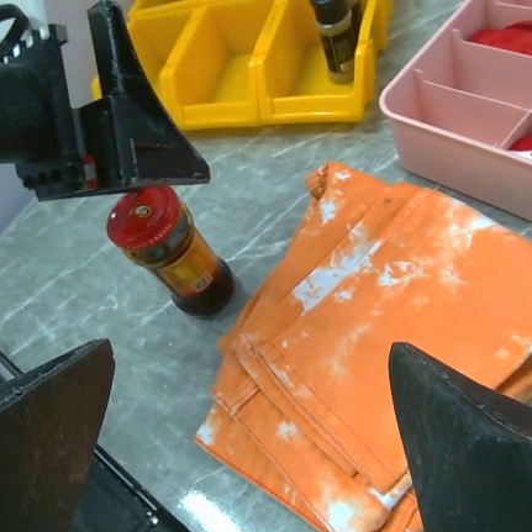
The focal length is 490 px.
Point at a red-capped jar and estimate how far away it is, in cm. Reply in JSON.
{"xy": [149, 222], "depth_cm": 38.5}
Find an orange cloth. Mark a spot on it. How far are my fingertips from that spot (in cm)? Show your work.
Where the fingertips would meet: pixel (247, 354), depth ≈ 14.9 cm
Orange cloth: pixel (388, 264), depth ≈ 41.6 cm
Forward = object depth - fingertip depth = 41.6 - 14.9 = 26.7 cm
Right of the fingertips ≈ 11.1 cm
Down from the fingertips ≈ -4.3 cm
Straight-line distance = √(forward² + right² + down²) = √(26.7² + 11.1² + (-4.3)²) = 29.2 cm
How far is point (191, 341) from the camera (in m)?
0.486
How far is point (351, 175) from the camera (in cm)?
44.8
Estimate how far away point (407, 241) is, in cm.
41.6
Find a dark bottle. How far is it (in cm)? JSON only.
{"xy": [338, 40], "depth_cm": 54.0}
